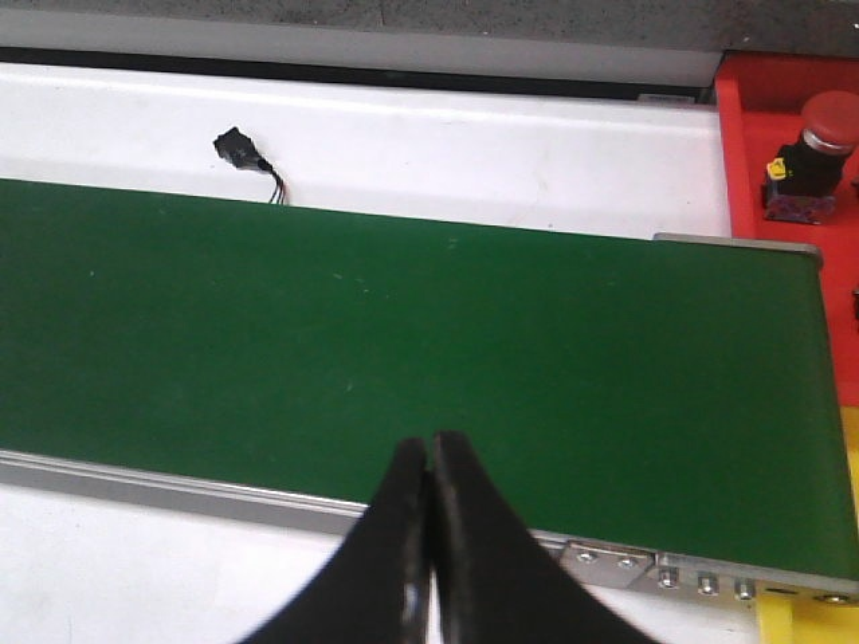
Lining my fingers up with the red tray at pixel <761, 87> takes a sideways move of 9 inches to the right.
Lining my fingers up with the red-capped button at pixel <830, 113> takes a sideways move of 8 inches to the right.
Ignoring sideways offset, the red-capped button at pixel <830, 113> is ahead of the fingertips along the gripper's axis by 10 inches.
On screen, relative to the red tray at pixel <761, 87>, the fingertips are lower.
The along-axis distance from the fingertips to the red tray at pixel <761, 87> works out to 14 inches.
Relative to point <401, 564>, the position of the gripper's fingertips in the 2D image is higher.
